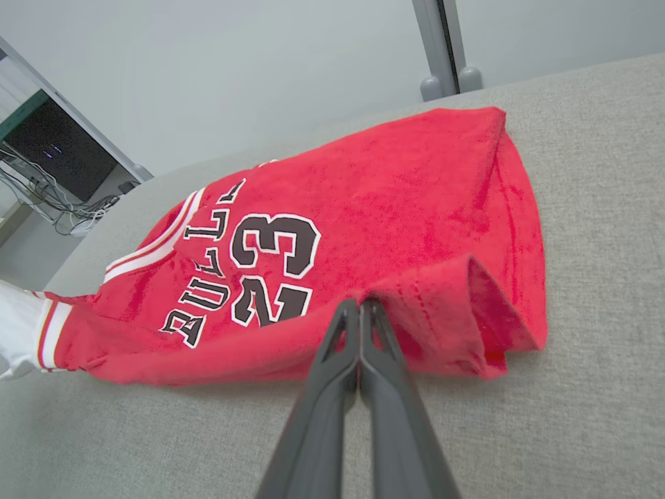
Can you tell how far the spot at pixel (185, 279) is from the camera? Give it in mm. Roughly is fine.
318 mm
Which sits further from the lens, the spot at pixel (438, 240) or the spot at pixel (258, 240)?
the spot at pixel (258, 240)
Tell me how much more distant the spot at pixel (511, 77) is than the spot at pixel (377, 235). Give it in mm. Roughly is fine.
372 mm
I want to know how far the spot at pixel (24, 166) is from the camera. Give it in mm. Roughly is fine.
1648 mm
